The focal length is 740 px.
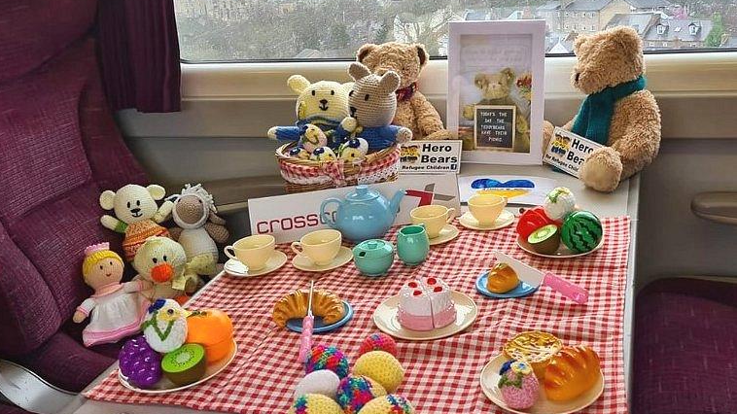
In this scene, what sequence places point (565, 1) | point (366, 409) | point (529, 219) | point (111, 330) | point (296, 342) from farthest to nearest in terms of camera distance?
1. point (565, 1)
2. point (111, 330)
3. point (529, 219)
4. point (296, 342)
5. point (366, 409)

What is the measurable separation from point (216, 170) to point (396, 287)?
120 centimetres

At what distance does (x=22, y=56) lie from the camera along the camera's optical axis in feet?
5.74

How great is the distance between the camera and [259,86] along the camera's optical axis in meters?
2.19

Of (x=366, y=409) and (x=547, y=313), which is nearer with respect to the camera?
(x=366, y=409)

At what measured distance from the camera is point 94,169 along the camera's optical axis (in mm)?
1985

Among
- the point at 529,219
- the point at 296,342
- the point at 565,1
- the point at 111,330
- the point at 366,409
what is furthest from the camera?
the point at 565,1

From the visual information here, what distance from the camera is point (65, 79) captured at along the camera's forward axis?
1922mm

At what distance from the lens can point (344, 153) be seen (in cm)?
155

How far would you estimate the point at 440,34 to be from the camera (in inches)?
84.5

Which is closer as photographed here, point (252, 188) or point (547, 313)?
point (547, 313)

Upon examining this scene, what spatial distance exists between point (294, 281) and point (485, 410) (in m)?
0.53

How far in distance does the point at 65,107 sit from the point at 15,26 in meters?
0.26

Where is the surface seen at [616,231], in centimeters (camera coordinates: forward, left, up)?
(143, -49, -5)

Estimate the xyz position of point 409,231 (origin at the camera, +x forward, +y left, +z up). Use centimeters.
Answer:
(136, -8, -5)

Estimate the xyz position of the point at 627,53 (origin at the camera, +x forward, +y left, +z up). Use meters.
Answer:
(1.76, -0.63, 0.37)

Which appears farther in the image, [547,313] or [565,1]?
[565,1]

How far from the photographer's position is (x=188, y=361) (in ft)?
3.46

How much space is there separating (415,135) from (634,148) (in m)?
0.58

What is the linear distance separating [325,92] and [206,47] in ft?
2.68

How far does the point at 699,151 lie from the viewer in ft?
6.31

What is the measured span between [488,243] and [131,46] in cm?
124

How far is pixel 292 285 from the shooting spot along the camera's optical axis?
1.35 metres
